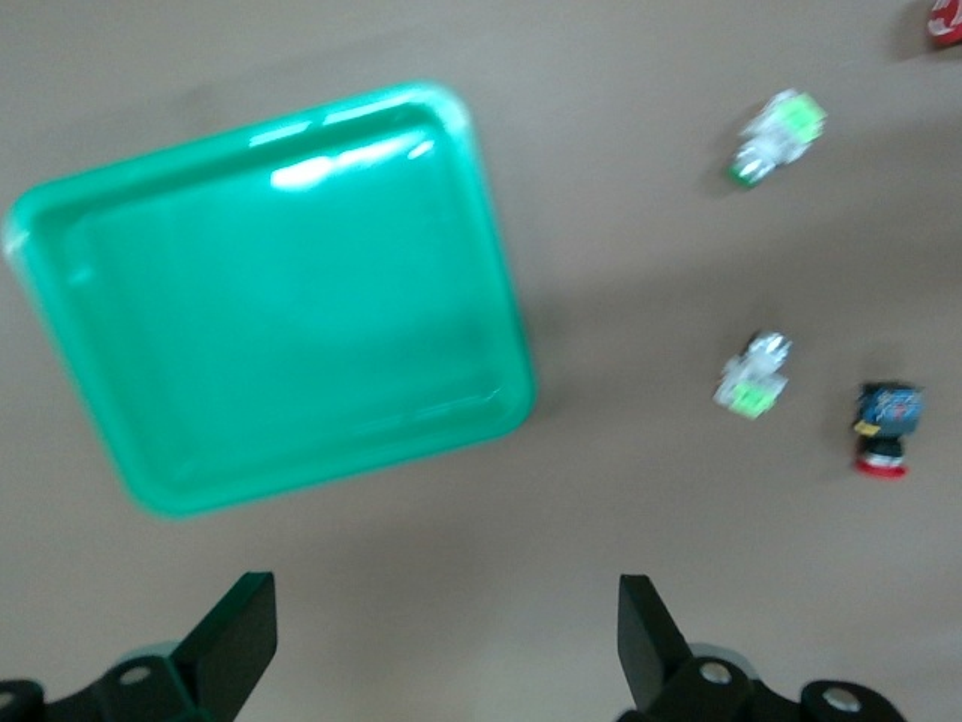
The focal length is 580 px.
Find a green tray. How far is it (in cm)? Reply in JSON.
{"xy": [502, 288], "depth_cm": 43.1}
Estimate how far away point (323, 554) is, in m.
0.520
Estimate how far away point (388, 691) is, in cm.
56.8
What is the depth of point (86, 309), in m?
0.435
